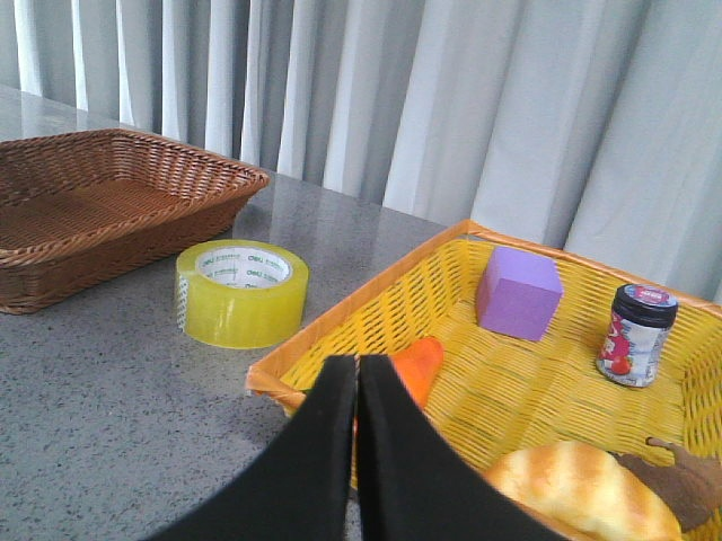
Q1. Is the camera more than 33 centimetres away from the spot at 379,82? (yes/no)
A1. yes

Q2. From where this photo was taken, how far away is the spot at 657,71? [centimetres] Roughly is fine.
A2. around 63 centimetres

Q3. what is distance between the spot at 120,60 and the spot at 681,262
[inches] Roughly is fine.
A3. around 36 inches

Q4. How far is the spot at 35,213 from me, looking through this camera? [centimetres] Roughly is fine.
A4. around 58 centimetres

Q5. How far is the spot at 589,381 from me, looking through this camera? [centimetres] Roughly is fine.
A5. around 48 centimetres

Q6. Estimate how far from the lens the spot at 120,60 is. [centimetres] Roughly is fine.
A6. around 94 centimetres

